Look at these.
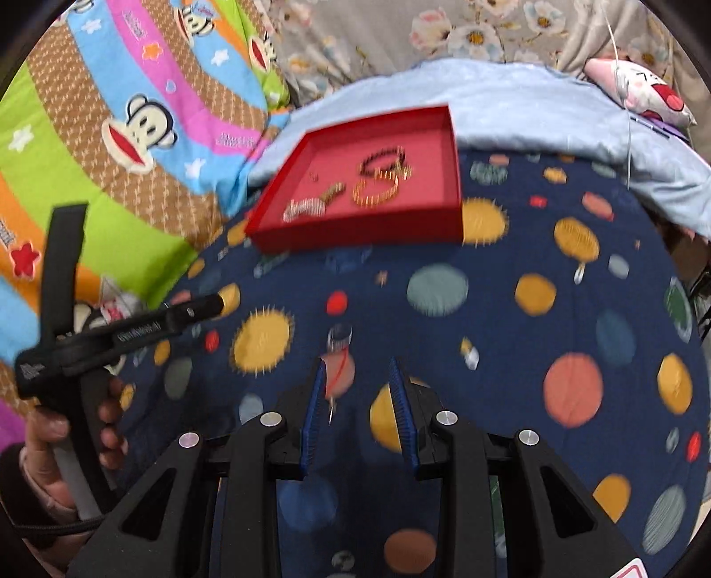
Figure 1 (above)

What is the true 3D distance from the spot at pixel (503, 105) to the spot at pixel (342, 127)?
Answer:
Around 0.360 m.
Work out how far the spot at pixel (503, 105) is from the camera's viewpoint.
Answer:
Around 0.415 m.
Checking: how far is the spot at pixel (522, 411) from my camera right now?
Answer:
Around 0.136 m.
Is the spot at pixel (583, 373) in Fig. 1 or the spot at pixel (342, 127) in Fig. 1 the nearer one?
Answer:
The spot at pixel (583, 373) in Fig. 1.
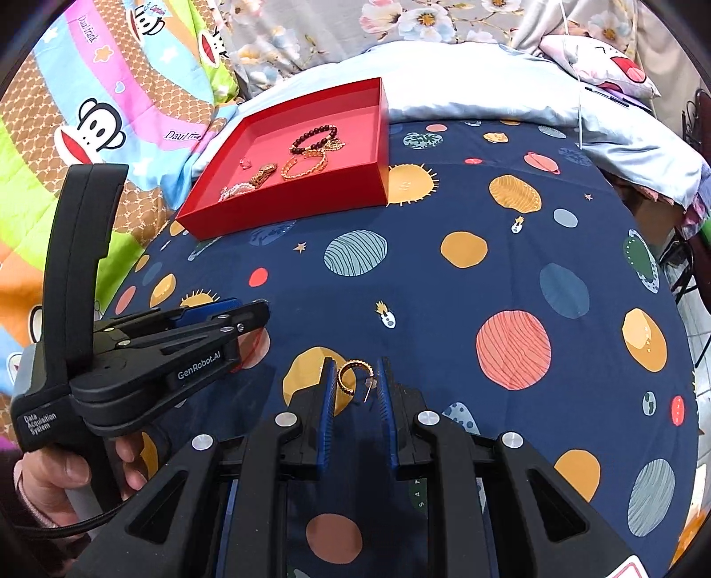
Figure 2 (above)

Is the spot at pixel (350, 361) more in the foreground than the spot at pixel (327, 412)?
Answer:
No.
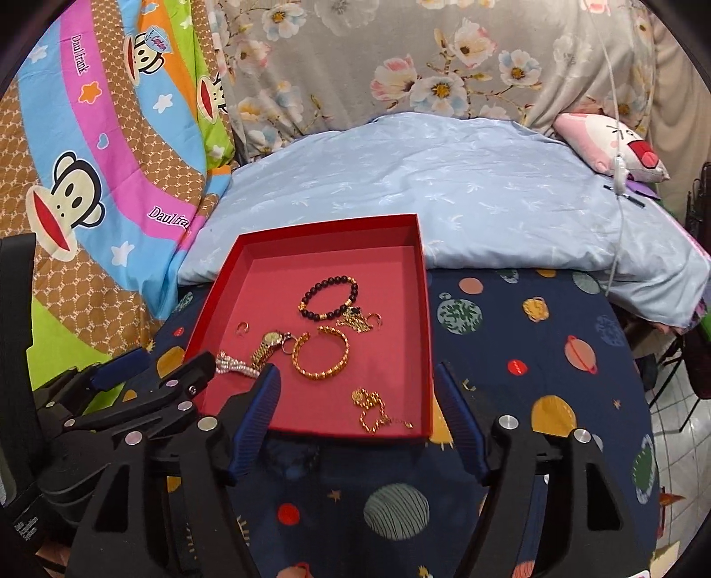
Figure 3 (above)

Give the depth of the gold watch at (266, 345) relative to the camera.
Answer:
Around 0.276 m.
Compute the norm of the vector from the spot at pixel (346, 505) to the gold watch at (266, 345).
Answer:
Around 0.177 m.
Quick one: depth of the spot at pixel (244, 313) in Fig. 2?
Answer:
Around 0.168 m.
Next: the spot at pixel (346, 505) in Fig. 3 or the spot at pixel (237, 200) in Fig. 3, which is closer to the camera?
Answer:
The spot at pixel (346, 505) in Fig. 3.
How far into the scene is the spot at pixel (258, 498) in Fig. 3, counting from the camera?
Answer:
Around 0.179 m.
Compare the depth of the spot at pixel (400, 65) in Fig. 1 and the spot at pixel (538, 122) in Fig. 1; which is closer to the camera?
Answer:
The spot at pixel (538, 122) in Fig. 1.
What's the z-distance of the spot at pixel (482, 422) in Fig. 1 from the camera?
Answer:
Around 0.141 m.
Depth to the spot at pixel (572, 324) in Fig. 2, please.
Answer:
Around 0.129 m.
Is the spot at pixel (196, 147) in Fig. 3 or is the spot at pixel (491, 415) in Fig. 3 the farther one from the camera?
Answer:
The spot at pixel (196, 147) in Fig. 3.
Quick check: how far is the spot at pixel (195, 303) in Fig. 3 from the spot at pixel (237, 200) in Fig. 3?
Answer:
Around 0.326 m.
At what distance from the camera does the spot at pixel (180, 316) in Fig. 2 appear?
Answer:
Around 0.159 m.
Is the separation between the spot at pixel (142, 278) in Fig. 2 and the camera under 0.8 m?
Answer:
Yes.
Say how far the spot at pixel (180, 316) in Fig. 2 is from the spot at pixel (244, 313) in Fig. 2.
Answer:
Around 0.047 m.
